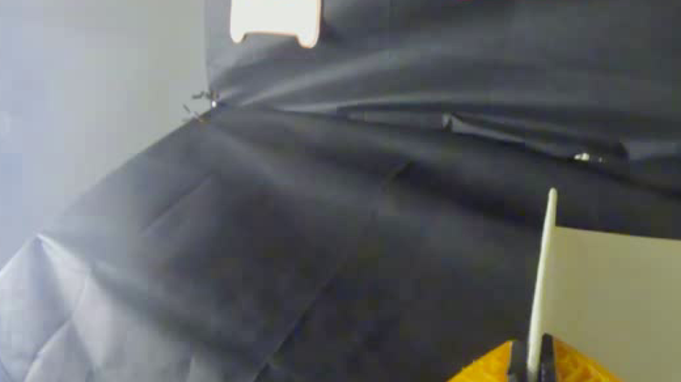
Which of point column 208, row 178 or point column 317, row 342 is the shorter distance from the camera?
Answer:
Point column 317, row 342
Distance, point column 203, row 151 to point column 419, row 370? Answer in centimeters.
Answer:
73.0 centimetres
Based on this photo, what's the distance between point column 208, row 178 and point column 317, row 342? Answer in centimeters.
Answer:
48.5 centimetres
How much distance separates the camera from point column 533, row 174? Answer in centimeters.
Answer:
76.4 centimetres
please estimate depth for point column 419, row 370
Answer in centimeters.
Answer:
48.4 centimetres
